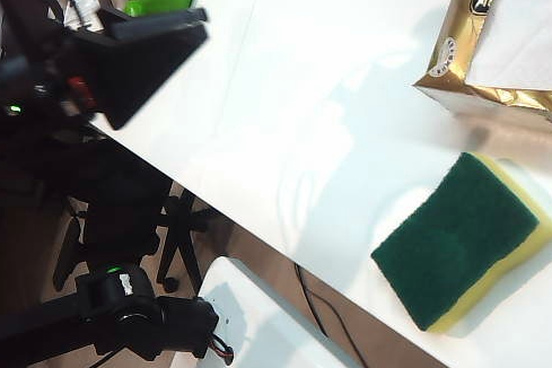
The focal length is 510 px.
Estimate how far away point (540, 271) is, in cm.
31.1
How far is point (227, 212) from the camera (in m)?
0.614
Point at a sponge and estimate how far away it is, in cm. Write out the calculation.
Pixel: (479, 225)
Edges: (422, 205), (494, 283)
Span in the image = √((494 − 422)² + (283 − 205)²) = 106 px
Real span ≈ 6.7 cm
Depth = focal length × real span ÷ span in the image = 510 × 6.7 ÷ 106 = 32.2 cm
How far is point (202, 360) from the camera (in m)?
0.592
